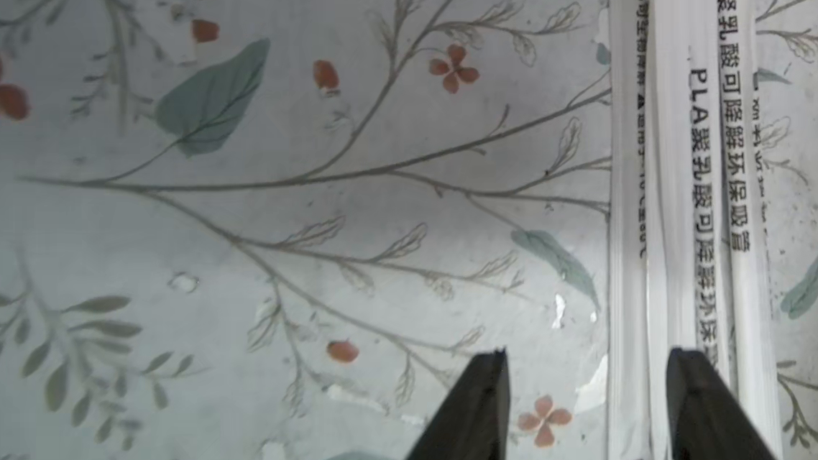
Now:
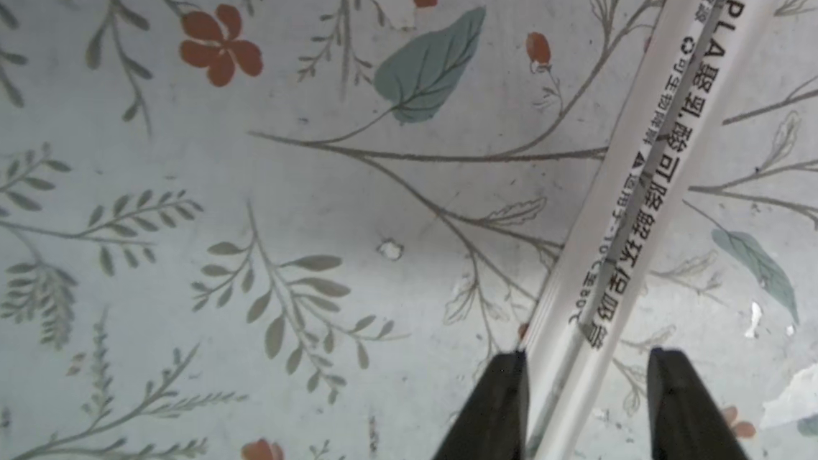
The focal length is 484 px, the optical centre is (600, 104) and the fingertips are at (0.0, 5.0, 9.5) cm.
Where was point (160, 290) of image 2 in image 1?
out of view
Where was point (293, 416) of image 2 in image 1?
out of view
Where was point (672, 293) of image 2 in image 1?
[478, 295]
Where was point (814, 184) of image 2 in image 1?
[601, 181]
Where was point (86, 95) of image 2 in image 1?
out of view
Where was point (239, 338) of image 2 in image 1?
[13, 395]
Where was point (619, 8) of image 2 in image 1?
[402, 34]
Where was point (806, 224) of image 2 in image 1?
[598, 218]
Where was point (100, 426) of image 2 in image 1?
out of view
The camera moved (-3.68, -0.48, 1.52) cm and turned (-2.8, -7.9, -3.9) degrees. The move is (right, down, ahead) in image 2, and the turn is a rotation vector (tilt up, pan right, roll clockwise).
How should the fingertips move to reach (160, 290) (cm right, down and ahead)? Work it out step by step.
Same point in image 1: out of view, so can't triangulate
Estimated depth: about 12.0 cm
Right of the camera: about -10.9 cm
Down from the camera: about 4.4 cm
From the fingertips = (right, down, depth) - fingertips = (-10.9, 4.4, 12.0) - (0.0, 5.0, 9.5) = (-10.9, -0.6, 2.5) cm
Between the fingers? no
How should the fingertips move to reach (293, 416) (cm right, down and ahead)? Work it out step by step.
Same point in image 1: out of view, so can't triangulate
Estimated depth: about 12.6 cm
Right of the camera: about -8.0 cm
Down from the camera: about 7.7 cm
From the fingertips = (right, down, depth) - fingertips = (-8.0, 7.7, 12.6) - (0.0, 5.0, 9.5) = (-8.0, 2.7, 3.1) cm
Between the fingers? no
